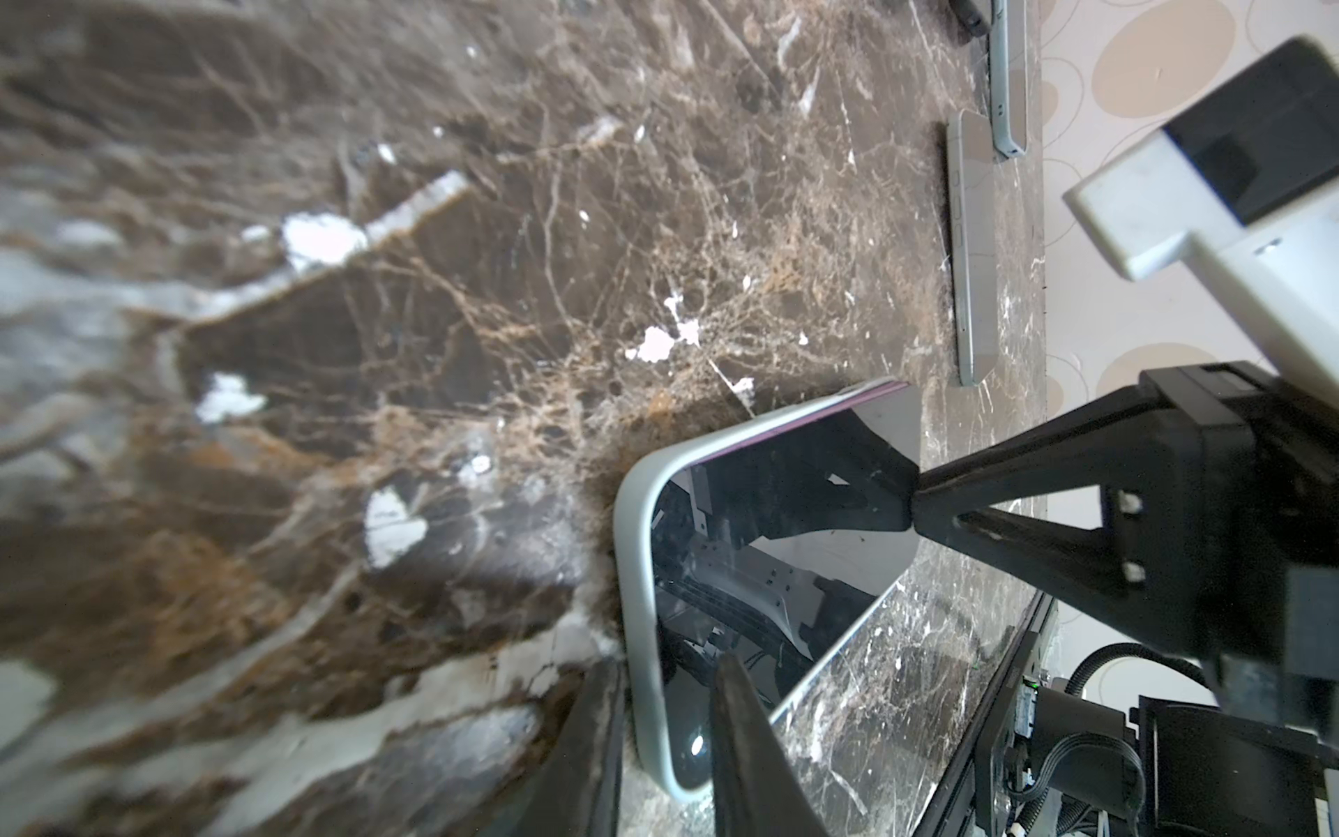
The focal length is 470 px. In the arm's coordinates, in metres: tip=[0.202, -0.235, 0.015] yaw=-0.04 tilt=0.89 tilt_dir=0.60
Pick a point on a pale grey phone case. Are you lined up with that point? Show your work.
Pale grey phone case: at (637, 579)
Where the gripper would land if lowered straight down: (659, 689)
Gap right in the picture ≈ -0.005 m
Gap up in the picture ≈ 0.022 m
Picture right, in the arm's axes = (cos(yaw), sin(yaw)) = (cos(-0.04), sin(-0.04)) = (0.999, -0.040)
Picture up, in the arm's axes = (-sin(yaw), cos(yaw)) = (0.040, 0.999)
Move = gap right · picture right + gap up · picture up = -0.005 · (0.999, -0.040) + 0.022 · (0.040, 0.999) = (-0.004, 0.022) m
Goal = tip + move = (0.202, -0.235) + (-0.004, 0.022) = (0.198, -0.213) m
Distance to move = √((-0.004)² + 0.022²) = 0.022 m
Lined up (within 0.02 m)? 0.022 ≥ 0.02, so no
